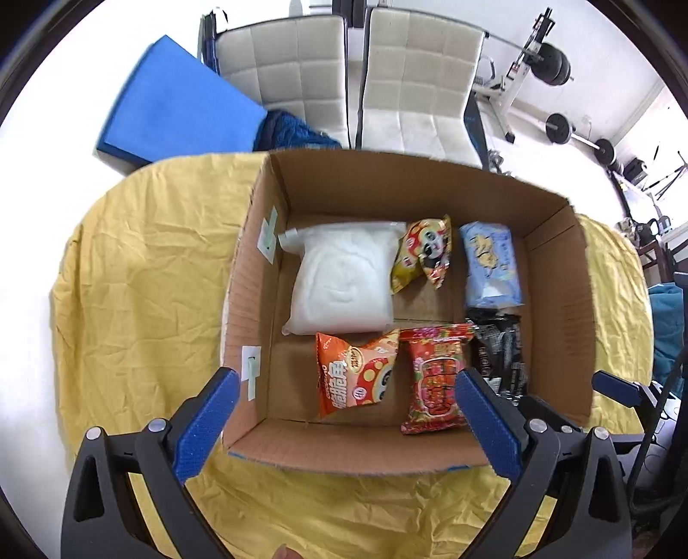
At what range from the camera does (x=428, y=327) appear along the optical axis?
0.853 ft

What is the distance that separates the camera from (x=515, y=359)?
9.62 inches

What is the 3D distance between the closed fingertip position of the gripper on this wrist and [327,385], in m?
0.099

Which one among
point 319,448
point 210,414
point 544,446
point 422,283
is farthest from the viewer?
point 422,283

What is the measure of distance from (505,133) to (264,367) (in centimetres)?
204.1

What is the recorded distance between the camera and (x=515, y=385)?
9.52 inches

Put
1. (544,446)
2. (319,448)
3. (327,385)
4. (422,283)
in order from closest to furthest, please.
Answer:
(544,446) < (319,448) < (327,385) < (422,283)

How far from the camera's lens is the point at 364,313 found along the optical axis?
0.234 metres

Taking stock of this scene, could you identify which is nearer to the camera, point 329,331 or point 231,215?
point 329,331

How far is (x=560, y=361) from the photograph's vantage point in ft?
0.725

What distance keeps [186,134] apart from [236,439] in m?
0.574

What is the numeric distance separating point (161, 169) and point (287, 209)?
0.897 ft

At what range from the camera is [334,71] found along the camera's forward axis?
0.552 m

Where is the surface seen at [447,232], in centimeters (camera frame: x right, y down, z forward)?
(10.8, -6.3, 26.3)

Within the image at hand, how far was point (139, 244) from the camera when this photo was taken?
29.3 centimetres

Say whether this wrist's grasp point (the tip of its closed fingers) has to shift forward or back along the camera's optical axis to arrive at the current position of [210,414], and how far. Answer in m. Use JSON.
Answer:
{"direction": "back", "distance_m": 0.048}

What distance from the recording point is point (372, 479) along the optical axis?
0.788 ft

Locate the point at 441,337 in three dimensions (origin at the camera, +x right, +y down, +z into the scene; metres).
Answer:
(0.097, 0.046, 0.252)

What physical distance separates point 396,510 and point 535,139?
235.1 cm

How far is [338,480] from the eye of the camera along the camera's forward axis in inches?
9.36

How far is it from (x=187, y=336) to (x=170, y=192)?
227 millimetres

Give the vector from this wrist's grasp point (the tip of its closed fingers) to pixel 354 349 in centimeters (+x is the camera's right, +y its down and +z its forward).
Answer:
(0.8, 1.4, 9.3)

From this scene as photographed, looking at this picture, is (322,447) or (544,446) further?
(322,447)

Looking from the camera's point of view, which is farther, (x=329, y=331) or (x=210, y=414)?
(x=329, y=331)

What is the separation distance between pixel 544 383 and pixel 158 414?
1.545 ft

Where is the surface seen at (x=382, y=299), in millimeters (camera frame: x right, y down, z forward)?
(33, 7, 236)

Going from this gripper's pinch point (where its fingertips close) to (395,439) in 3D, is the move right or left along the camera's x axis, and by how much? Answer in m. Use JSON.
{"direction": "right", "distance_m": 0.047}
